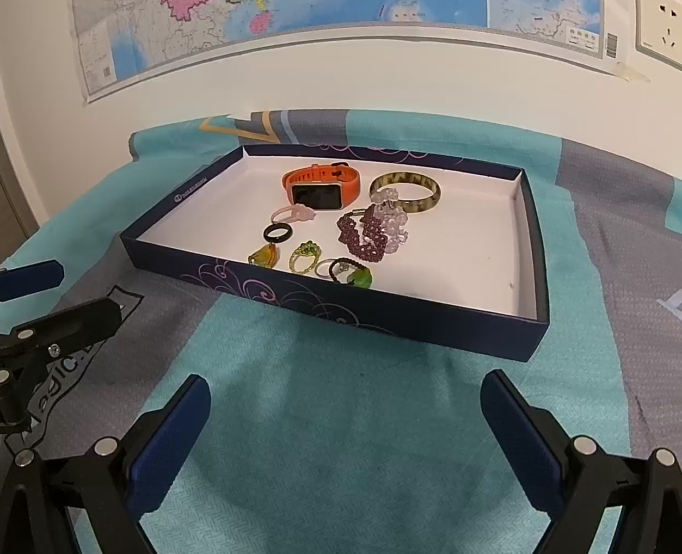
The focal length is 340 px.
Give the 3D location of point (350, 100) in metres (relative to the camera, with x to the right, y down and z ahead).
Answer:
(0.011, -0.219, 0.374)

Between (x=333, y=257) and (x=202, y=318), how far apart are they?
3.81 inches

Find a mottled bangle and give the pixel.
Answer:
[407, 191]

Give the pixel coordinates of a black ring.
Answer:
(278, 232)

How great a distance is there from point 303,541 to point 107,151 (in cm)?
82.2

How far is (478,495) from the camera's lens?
0.350ft

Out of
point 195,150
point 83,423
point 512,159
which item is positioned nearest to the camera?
point 83,423

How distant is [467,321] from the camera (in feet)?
0.483

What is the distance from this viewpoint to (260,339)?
18.1cm

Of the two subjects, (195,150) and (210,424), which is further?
(195,150)

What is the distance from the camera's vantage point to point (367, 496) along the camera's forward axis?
114mm

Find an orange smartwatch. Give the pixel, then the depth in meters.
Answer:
[319,185], 0.260 meters

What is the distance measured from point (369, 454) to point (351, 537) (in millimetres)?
38

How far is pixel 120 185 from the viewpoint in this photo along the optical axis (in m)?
0.408

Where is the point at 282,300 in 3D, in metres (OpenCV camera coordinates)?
(-0.034, 0.014, 0.190)

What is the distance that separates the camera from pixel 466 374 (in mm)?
152

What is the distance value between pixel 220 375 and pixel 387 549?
0.120 metres

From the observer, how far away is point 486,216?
0.254 metres

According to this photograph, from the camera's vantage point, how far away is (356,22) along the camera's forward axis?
0.996ft

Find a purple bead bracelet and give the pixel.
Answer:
(361,237)

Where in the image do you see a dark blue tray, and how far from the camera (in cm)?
(396, 316), 16.3 cm

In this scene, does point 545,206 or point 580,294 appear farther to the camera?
point 545,206
